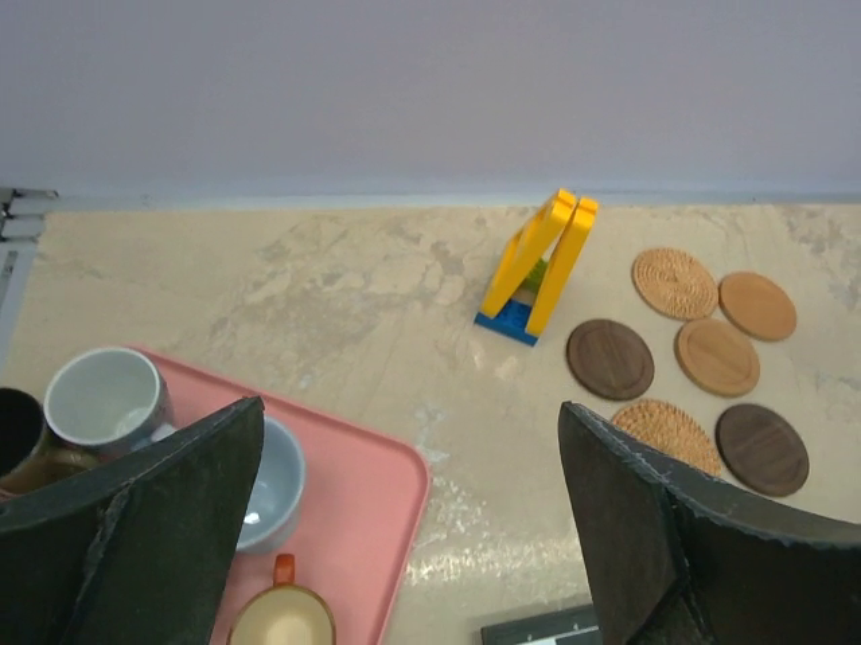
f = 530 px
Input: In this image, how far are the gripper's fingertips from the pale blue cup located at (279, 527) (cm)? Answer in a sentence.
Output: From the end effector fingertips to the pale blue cup located at (279, 527) it is 21.4 centimeters.
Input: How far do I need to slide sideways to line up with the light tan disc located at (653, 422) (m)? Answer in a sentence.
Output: Measured left/right from the fingertips, the light tan disc located at (653, 422) sits 0.211 meters to the right.
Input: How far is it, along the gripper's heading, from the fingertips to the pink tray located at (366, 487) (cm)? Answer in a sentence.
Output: Along the tool axis, the pink tray located at (366, 487) sits beyond the tool tip by 10.5 centimeters.
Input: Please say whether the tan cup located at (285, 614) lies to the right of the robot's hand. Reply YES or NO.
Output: NO
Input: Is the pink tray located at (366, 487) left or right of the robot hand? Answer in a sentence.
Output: Relative to my fingers, the pink tray located at (366, 487) is on my left.
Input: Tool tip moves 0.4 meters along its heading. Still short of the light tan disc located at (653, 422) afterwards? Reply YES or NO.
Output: NO
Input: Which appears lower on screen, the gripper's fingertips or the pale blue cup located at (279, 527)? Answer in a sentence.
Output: The pale blue cup located at (279, 527) is lower in the image.
